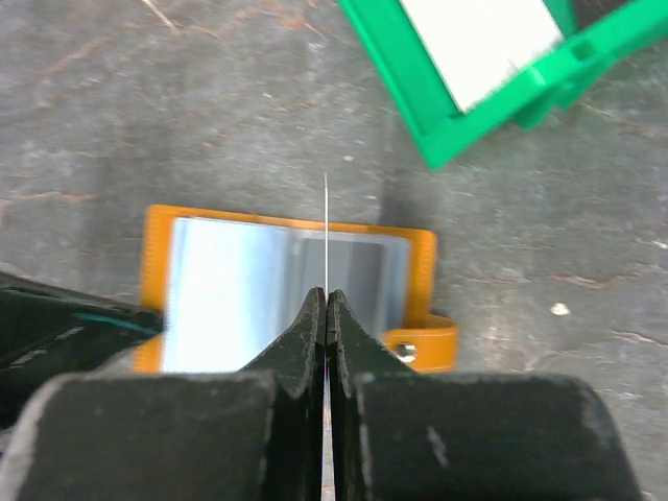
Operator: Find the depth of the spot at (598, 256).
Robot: 20.2 centimetres
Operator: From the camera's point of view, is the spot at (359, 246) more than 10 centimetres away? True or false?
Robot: true
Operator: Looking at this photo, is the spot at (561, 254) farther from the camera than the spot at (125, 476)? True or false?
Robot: true
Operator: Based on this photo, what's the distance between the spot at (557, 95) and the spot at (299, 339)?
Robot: 14.2 centimetres
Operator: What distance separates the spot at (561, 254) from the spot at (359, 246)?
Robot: 10.2 centimetres
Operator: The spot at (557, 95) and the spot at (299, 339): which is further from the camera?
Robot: the spot at (557, 95)
